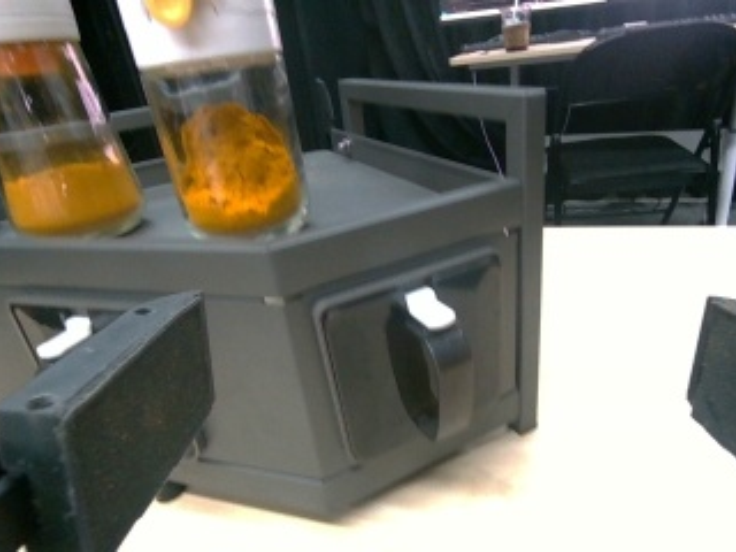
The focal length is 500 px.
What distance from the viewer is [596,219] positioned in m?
1.948

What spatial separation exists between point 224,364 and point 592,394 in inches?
8.41

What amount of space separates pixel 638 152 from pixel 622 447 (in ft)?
4.932

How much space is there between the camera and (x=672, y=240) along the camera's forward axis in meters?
0.475

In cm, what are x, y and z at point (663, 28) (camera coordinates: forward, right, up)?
(117.6, 72.7, 60.9)

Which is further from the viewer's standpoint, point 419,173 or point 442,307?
point 419,173

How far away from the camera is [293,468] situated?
0.216m

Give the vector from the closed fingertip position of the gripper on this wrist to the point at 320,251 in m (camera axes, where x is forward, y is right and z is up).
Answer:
(0.066, -0.033, 0.015)

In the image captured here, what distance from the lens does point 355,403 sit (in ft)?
0.675

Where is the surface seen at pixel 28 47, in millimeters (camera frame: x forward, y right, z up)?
(234, -152, 103)

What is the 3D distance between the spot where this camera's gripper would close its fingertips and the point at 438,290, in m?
0.092

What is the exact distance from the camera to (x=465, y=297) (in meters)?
0.211

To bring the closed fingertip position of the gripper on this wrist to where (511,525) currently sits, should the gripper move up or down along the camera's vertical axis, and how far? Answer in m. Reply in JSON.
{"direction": "down", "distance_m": 0.105}

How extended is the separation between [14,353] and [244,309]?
5.40 inches

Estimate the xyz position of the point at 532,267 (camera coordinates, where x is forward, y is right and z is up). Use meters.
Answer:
(0.225, 0.075, 0.004)

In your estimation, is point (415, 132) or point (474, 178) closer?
point (474, 178)

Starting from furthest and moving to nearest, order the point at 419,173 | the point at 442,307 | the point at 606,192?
the point at 606,192 > the point at 419,173 > the point at 442,307

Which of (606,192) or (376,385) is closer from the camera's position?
(376,385)

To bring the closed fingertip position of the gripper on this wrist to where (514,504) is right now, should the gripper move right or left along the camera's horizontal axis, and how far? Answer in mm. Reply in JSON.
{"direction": "right", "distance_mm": 52}

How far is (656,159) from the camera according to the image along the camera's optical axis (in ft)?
4.609

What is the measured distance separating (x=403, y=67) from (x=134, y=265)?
7.313ft

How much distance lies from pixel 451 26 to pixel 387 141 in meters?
0.584

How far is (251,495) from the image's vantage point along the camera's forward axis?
0.766ft

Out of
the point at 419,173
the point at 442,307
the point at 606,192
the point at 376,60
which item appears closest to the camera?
the point at 442,307

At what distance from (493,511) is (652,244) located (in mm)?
359

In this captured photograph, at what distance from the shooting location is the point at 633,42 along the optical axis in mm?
1207

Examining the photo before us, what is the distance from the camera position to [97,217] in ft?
0.801
